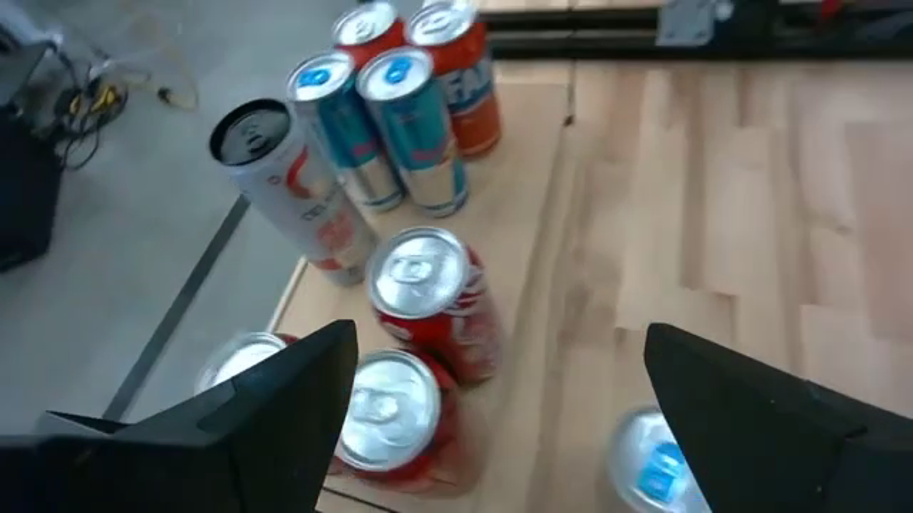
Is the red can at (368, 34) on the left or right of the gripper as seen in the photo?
left
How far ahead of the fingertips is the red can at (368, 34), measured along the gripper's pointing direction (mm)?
302 millimetres
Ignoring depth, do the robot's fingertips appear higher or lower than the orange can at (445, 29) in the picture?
lower
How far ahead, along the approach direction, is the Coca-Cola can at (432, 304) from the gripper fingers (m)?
0.111 metres
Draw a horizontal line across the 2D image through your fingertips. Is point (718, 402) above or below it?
below
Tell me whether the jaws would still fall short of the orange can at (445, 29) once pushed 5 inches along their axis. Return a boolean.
true
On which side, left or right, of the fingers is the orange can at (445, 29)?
left
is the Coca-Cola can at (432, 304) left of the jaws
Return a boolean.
true
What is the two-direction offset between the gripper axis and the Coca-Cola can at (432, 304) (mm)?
left 24 millimetres / down 43 millimetres
